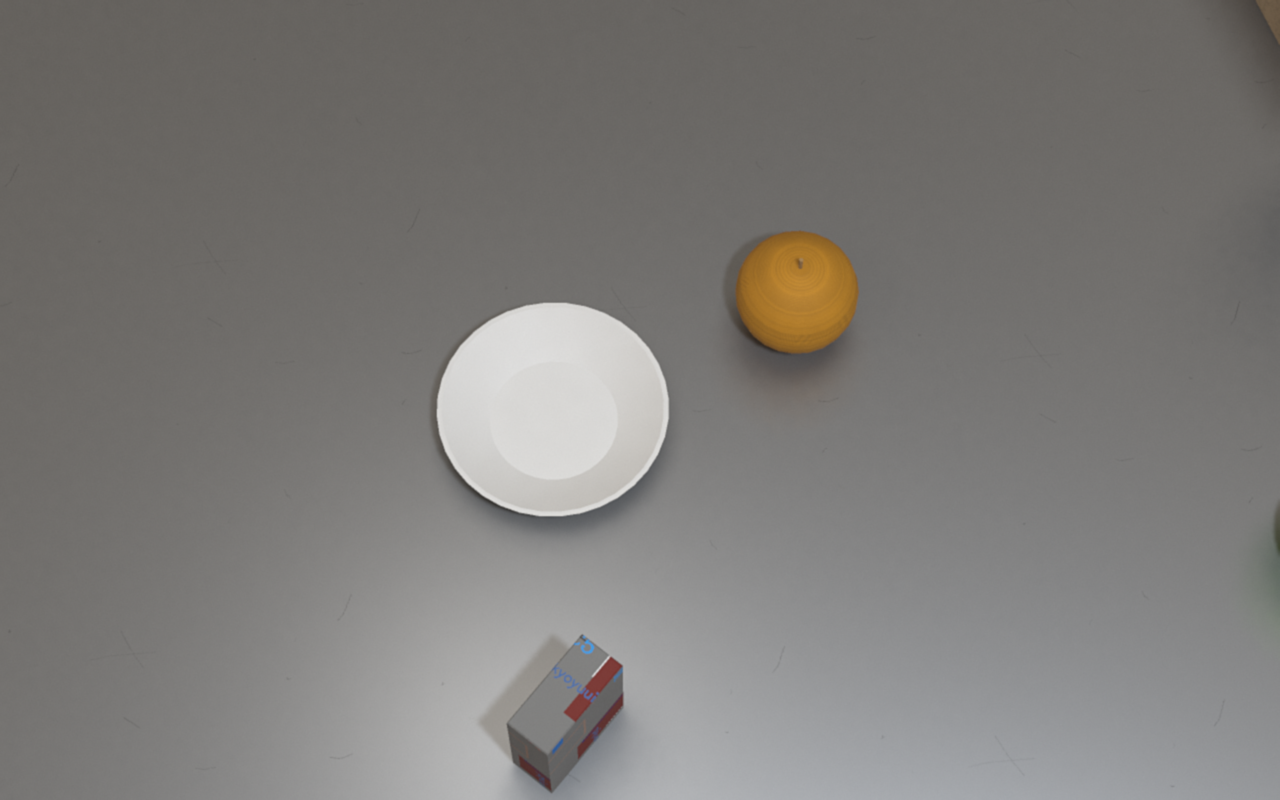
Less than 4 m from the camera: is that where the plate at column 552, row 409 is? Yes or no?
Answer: Yes.
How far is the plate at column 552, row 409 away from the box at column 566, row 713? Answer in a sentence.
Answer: The Euclidean distance from the plate at column 552, row 409 to the box at column 566, row 713 measures 0.23 m.
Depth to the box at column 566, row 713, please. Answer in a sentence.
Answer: From where the picture was taken, the box at column 566, row 713 is about 1.44 m away.
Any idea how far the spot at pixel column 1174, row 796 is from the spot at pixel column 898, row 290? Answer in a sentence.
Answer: The segment joining the spot at pixel column 1174, row 796 and the spot at pixel column 898, row 290 has a length of 0.36 m.
